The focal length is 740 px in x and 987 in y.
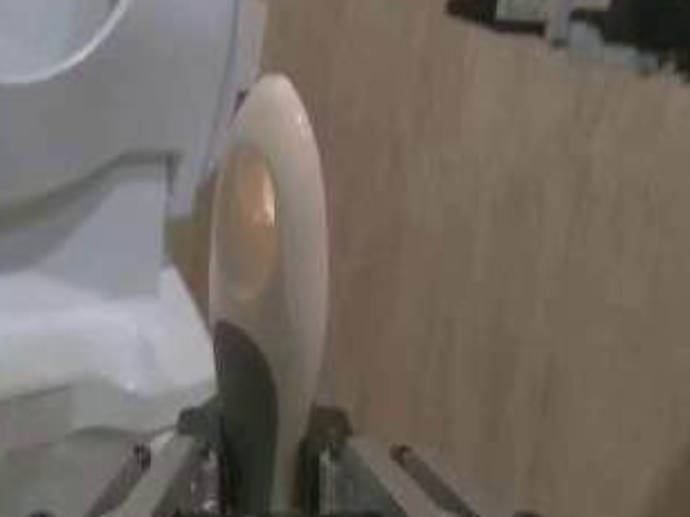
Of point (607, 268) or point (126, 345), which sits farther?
point (607, 268)

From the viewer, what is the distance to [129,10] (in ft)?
1.527

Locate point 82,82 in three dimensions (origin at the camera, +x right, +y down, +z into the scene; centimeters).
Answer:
(-17.2, -8.6, 45.5)

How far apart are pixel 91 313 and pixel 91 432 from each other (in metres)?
0.064

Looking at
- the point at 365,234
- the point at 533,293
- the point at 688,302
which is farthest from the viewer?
the point at 365,234

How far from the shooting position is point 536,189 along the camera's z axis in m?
0.745

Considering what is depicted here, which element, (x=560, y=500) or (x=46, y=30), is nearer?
(x=46, y=30)

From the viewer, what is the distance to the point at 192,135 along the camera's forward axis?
556 mm

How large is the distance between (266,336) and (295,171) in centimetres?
2.7

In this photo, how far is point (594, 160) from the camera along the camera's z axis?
71.8 cm

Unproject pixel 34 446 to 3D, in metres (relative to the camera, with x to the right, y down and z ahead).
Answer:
(-0.210, 0.096, 0.475)

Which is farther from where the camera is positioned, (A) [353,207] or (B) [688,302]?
(A) [353,207]

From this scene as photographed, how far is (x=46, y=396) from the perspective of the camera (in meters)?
0.475

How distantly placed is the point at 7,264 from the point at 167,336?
13.1cm

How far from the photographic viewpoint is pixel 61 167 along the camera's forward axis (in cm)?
47.4

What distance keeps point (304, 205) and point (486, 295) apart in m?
0.644

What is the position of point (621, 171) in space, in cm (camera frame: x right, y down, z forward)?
(24.7, -6.1, 70.8)

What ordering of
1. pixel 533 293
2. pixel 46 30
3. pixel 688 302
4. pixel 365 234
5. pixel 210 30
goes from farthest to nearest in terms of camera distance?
pixel 365 234
pixel 533 293
pixel 688 302
pixel 210 30
pixel 46 30

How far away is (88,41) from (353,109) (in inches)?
15.76

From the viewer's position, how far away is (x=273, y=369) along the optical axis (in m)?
0.157

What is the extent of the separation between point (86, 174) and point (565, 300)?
0.465m

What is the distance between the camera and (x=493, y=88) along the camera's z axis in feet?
2.489

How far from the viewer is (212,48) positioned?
0.535 meters
